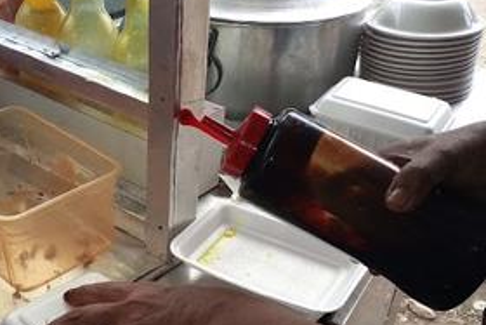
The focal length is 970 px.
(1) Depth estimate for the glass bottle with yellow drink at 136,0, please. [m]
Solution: 1.25
